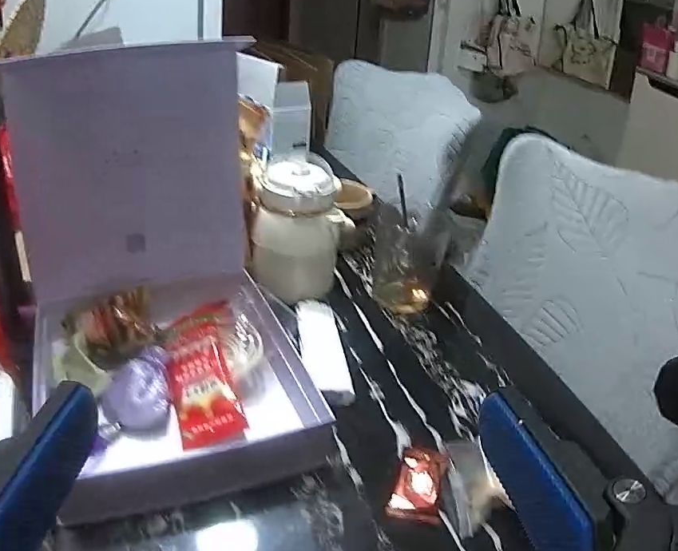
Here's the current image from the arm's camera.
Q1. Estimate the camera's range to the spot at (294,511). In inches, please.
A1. 13.4

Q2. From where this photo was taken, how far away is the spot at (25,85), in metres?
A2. 0.338

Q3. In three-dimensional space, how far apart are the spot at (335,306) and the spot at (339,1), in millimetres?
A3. 3178

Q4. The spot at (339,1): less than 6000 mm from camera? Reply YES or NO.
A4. YES

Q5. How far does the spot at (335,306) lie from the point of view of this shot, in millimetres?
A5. 566

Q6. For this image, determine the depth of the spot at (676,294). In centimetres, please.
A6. 44.1

